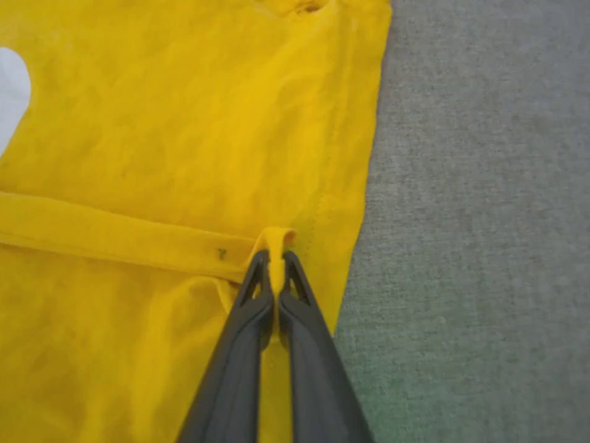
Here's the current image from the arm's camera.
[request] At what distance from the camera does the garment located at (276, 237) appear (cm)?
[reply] Around 9.6 cm.
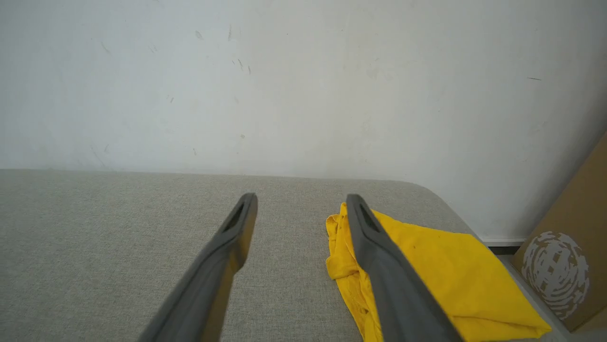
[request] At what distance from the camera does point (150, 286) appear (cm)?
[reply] Around 24.6 cm.
